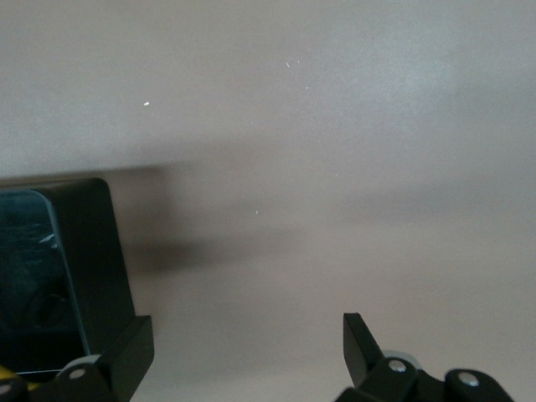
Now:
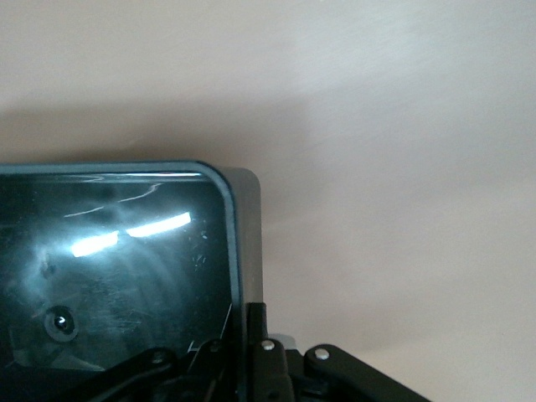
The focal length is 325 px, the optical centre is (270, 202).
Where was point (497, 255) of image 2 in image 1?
out of view
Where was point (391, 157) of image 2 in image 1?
[521, 114]
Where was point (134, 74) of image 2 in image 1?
[323, 0]
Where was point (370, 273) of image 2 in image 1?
[477, 219]
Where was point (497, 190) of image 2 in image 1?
out of view
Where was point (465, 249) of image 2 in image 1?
out of view
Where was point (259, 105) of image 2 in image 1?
[422, 47]
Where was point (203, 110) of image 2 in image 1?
[374, 43]
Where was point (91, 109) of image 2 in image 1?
[276, 23]
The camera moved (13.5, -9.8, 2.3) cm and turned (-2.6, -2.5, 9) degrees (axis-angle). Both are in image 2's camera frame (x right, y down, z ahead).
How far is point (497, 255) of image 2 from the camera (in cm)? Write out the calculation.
Same point in image 1: out of view, so can't triangulate
Depth ≈ 29.5 cm
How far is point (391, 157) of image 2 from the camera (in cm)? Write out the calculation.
Same point in image 1: (521, 114)
Lens distortion: small
Corrected for the turn = (521, 114) rotated by (2.6, 2.5, -9) degrees = (530, 53)
Parallax in x = 530 - 391 = 139 px
Pixels from centre = 530 - 270 = 260 px
Depth = (focal length · move right - pixels from centre · move ahead) / parallax = (325 · 13.5 - 260 · 2.3) / 139 = (4387.5 - 598) / 139 = 3789.5 / 139 = 27.3 cm
